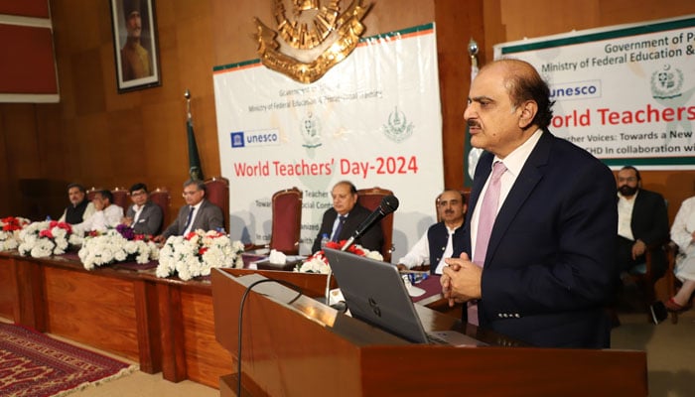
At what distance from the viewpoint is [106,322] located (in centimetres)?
392

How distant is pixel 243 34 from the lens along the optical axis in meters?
6.59

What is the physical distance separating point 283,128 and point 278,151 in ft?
0.81

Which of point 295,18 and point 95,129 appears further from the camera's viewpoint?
point 95,129

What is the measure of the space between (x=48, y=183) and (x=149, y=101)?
120 inches

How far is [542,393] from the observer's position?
3.52 feet

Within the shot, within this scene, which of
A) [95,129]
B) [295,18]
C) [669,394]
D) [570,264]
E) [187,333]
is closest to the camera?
[570,264]

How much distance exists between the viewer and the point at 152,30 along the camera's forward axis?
25.6ft

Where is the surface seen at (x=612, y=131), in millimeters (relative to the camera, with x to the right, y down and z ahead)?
(1902, -482, 4312)

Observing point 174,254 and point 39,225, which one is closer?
point 174,254

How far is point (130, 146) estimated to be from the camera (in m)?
8.49

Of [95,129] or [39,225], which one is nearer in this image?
[39,225]

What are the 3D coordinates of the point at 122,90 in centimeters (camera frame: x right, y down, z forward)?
(-317, -152, 845)

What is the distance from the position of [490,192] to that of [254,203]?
5255mm

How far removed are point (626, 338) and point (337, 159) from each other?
2999 millimetres

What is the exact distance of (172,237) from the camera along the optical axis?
3445mm

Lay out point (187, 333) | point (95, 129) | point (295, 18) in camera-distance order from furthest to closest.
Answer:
point (95, 129) → point (295, 18) → point (187, 333)

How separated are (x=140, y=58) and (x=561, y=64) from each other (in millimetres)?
5759

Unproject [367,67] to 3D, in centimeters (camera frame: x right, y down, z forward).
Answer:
(18, -117, 539)

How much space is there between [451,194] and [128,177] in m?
6.26

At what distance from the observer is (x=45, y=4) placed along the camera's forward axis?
9430mm

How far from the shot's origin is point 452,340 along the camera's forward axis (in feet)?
4.15

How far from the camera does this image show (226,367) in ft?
10.5
